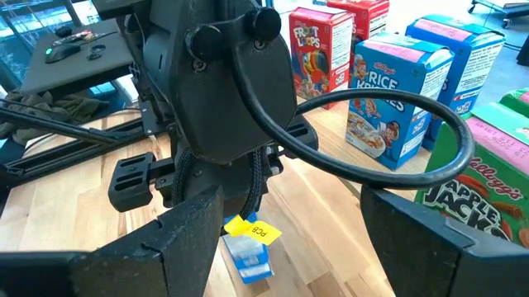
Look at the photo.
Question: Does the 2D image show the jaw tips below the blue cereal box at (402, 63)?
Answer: Yes.

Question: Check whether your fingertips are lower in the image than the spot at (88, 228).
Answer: No.

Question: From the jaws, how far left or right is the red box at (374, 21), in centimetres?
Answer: Around 12.2cm to the right.

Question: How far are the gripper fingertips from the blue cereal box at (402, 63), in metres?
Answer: Distance is 0.178m.

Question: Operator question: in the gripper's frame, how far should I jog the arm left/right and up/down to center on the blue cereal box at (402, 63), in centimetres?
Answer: It's 10.1cm to the right and 4.4cm up in the gripper's frame.

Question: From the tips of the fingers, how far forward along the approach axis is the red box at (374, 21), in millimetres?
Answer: The red box at (374, 21) is 283mm ahead.

